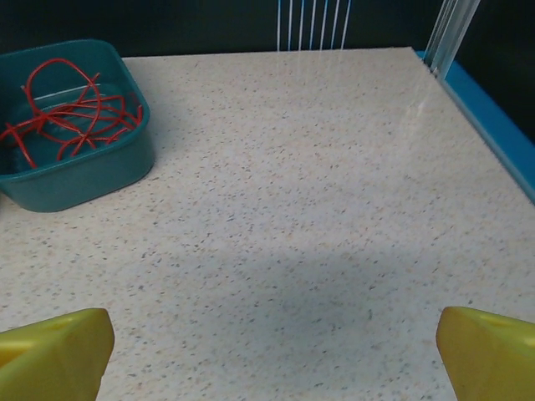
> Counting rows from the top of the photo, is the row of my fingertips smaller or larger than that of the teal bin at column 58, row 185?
Larger.
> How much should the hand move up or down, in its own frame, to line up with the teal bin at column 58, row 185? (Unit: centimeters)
Down: 4.4 cm.
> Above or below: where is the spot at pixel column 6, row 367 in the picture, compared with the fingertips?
Below.
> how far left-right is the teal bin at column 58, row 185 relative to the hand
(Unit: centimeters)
Left: 19.3 cm.
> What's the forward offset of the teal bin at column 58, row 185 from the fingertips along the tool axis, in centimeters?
Approximately 20.3 cm.
